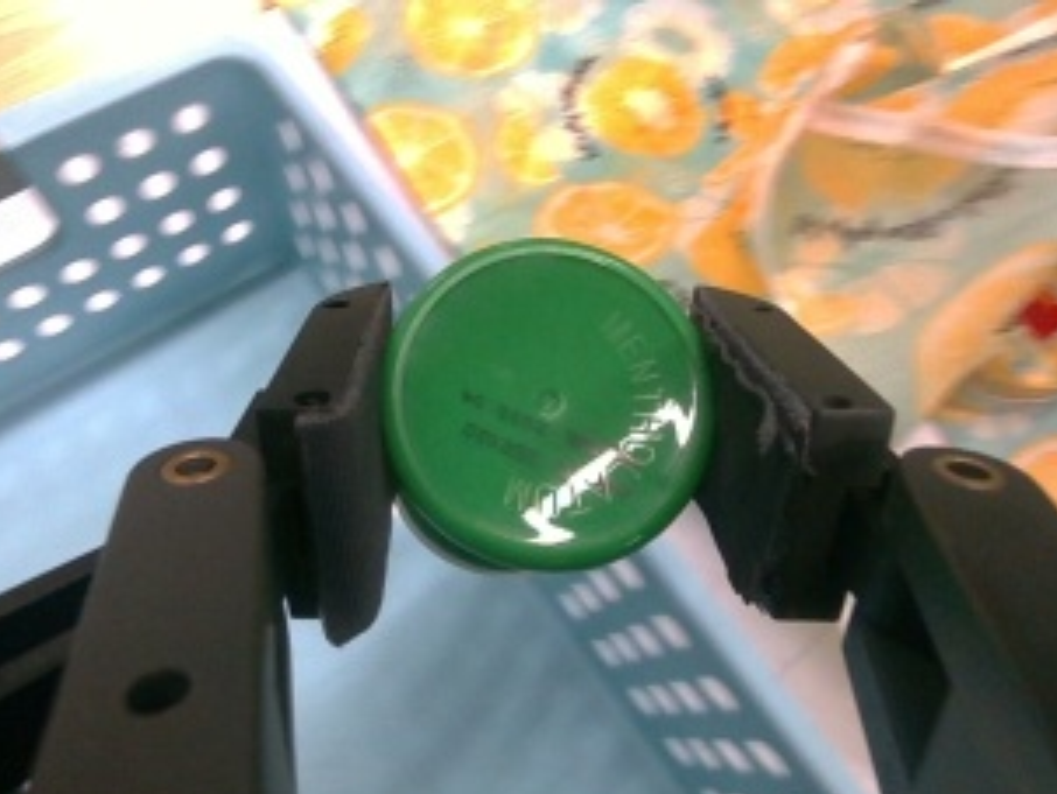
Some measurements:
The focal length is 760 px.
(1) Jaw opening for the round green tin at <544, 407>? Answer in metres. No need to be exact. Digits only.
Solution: 0.04
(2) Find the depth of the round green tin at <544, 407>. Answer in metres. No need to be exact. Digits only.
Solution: 0.08
